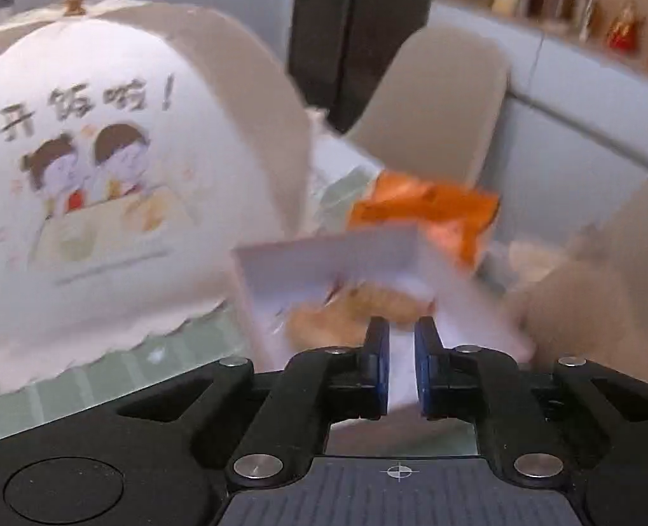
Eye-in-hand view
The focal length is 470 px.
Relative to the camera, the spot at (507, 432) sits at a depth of 6.9 cm.
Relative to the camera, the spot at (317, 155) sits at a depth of 69.8 cm.
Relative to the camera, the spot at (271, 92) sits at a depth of 65.0 cm.
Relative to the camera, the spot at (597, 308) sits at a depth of 34.8 cm.
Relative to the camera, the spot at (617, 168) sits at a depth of 96.5 cm.
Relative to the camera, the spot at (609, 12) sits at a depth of 103.6 cm.
